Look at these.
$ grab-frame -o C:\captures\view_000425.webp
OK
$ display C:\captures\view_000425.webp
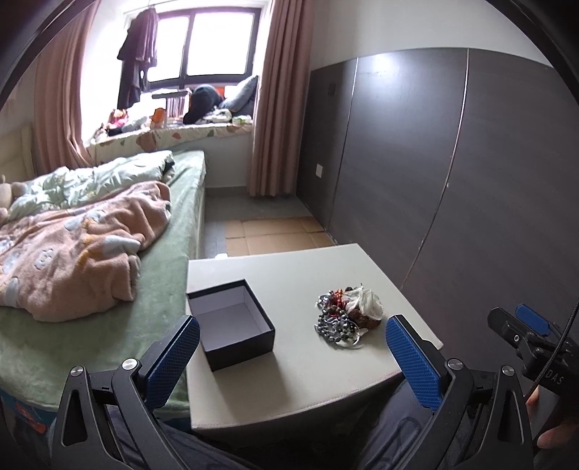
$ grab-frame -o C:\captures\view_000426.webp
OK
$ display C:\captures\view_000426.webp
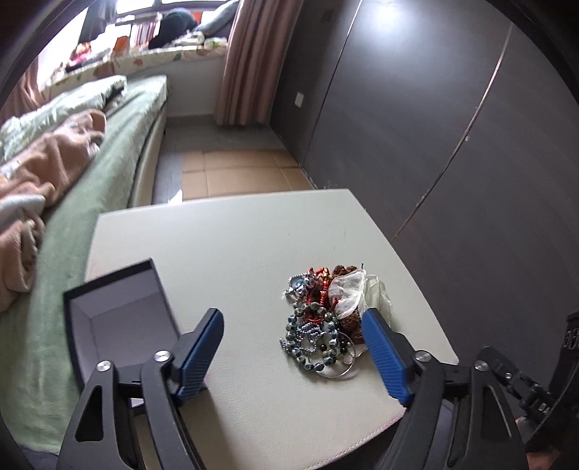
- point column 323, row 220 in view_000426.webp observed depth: 34 cm
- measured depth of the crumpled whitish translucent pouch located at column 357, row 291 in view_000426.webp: 22 cm
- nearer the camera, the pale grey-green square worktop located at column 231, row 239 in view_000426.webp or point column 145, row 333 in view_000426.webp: point column 145, row 333 in view_000426.webp
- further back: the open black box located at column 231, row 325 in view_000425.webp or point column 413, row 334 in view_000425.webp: the open black box located at column 231, row 325 in view_000425.webp
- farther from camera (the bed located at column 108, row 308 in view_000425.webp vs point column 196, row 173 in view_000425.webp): point column 196, row 173 in view_000425.webp
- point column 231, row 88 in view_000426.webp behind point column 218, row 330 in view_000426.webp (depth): 106 cm
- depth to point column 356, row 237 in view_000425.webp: 119 cm
